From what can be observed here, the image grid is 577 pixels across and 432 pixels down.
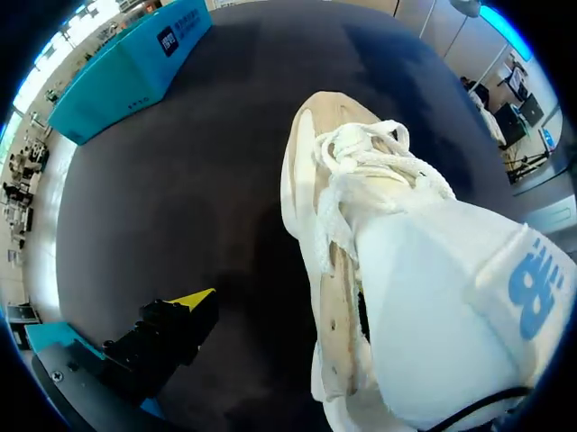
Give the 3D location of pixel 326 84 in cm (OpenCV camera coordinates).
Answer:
(5.2, -17.9, 19.9)

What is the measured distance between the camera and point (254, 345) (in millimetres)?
144

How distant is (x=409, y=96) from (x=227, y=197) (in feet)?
0.957

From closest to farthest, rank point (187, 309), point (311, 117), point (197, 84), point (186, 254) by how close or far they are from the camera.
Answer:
point (187, 309), point (311, 117), point (186, 254), point (197, 84)

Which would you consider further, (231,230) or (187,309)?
(231,230)

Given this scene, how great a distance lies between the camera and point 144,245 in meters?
0.164

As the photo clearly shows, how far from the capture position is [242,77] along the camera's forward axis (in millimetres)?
207

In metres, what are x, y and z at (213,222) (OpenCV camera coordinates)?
(-0.068, 0.002, 0.167)

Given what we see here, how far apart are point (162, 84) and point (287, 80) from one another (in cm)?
19.9

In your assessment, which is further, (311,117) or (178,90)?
(178,90)

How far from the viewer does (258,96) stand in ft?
0.646

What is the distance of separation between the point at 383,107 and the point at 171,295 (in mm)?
326

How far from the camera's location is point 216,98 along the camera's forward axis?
0.656ft

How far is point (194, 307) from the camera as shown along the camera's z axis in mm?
76

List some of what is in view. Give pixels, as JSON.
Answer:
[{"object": "tongue", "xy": [452, 296]}]

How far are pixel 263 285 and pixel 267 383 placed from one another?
10.6 cm

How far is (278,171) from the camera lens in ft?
0.575

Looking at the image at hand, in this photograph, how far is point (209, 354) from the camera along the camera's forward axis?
0.141 metres
